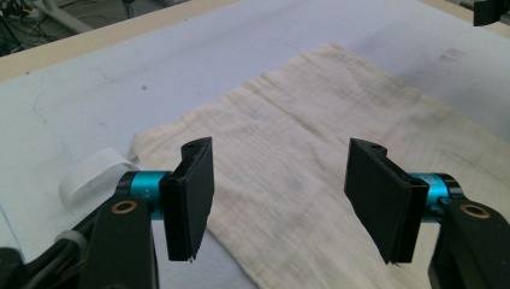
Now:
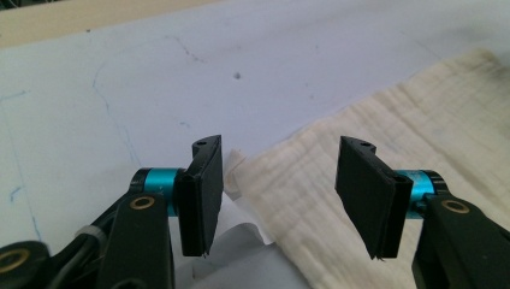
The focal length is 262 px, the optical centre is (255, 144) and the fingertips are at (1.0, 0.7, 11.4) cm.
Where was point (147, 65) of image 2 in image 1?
[74, 90]
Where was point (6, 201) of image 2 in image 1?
out of view
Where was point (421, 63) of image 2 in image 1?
[286, 57]
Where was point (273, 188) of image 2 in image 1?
[159, 150]
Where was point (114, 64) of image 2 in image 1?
[49, 93]
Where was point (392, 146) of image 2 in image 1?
[254, 115]
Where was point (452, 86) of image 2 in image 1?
[305, 70]
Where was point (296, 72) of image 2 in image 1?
[187, 78]
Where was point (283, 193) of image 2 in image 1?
[167, 153]
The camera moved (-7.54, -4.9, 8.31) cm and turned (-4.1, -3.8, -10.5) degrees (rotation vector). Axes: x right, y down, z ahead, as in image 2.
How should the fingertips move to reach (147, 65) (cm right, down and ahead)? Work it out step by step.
Match in image 1: (74, 90)
Lens distortion: small
Without the rotation = (74, 90) rotated by (4.1, 3.8, 10.5) degrees = (109, 43)
Disparity in x = 109 − 147 = -38 px
Pixels from centre = 109 − 255 = -146 px
Depth = (focal length × move right − pixels from centre × move ahead) / disparity = (262 × (-7.54) − (-146) × 8.31) / (-38) = (-1975.48 − (-1213.26)) / (-38) = -762.22 / (-38) = 20.1 cm
Right of the camera = (x − centre x) × depth / focal length = (147 − 255) × 20.1 / 262 = -8.3 cm
Down from the camera = (y − centre y) × depth / focal length = (65 − 144) × 20.1 / 262 = -6.1 cm
Offset = (right, down, depth) − fingertips = (-8.3, -6.1, 20.1) − (1.0, 0.7, 11.4) = (-9.3, -6.8, 8.7) cm
Would the fingertips close on that exact spot? no
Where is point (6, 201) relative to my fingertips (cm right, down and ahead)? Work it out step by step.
Match in image 1: out of view, so can't triangulate
Depth ≈ 13.1 cm
Right of the camera = (x − centre x) × depth / focal length = (6 − 255) × 13.1 / 262 = -12.5 cm
Down from the camera = (y − centre y) × depth / focal length = (201 − 144) × 13.1 / 262 = 2.8 cm
Offset = (right, down, depth) − fingertips = (-12.5, 2.8, 13.1) − (1.0, 0.7, 11.4) = (-13.5, 2.1, 1.7) cm
Would the fingertips close on that exact spot? no
